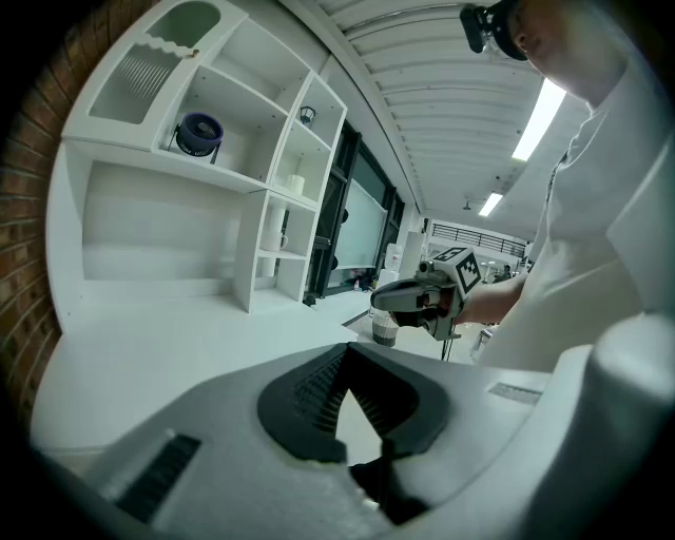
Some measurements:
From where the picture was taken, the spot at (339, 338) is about 23.9 inches away.
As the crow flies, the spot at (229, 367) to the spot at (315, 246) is 58.7 inches.
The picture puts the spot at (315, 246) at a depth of 68.0 inches.
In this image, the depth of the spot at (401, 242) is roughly 156.0 inches.
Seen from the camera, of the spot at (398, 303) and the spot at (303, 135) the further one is the spot at (303, 135).
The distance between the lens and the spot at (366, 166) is 89.8 inches.
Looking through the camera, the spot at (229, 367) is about 12.8 inches away.
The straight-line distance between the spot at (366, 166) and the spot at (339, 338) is 101.9 inches.
